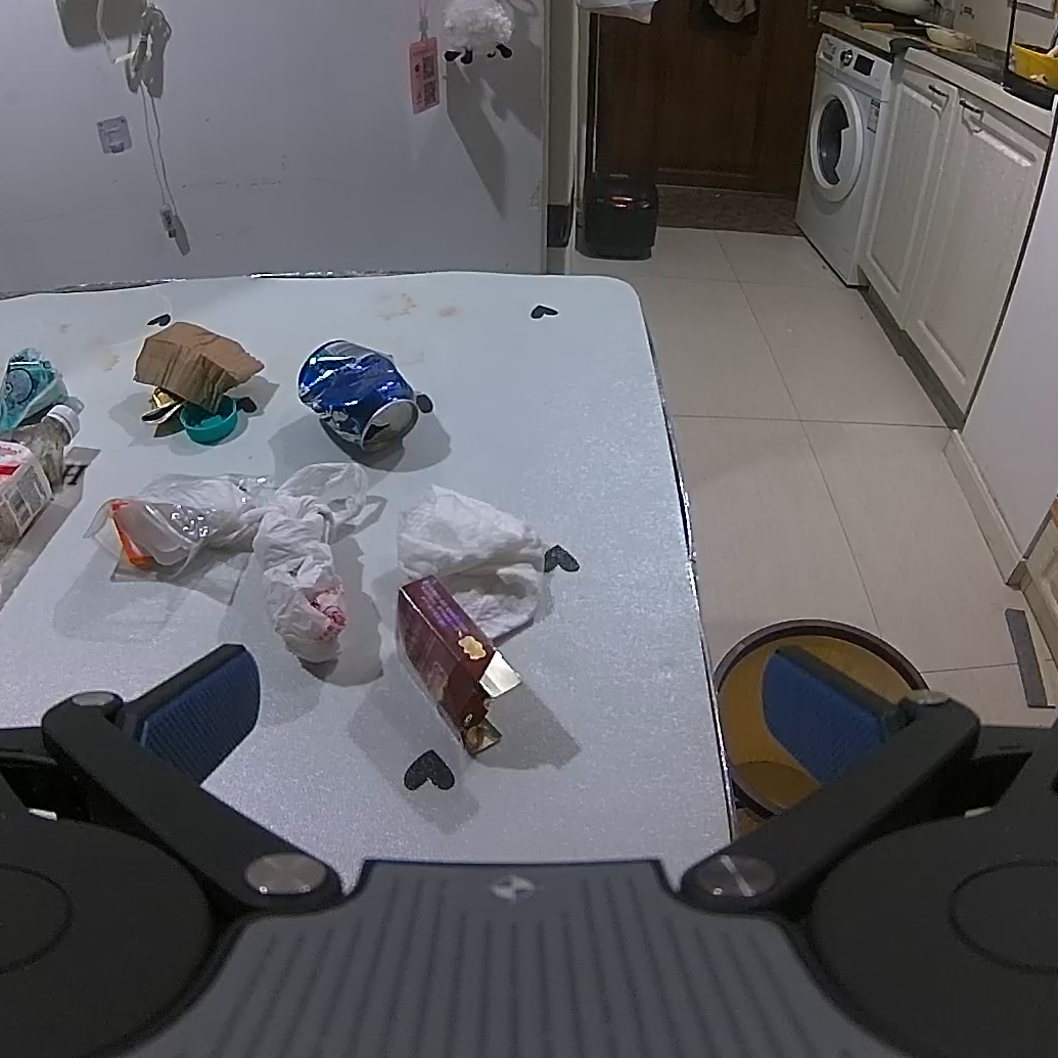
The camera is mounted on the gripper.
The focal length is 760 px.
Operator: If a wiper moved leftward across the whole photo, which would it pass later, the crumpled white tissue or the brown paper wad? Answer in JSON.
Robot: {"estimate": "the brown paper wad"}
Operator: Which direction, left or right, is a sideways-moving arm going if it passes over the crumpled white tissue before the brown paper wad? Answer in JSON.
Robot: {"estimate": "left"}
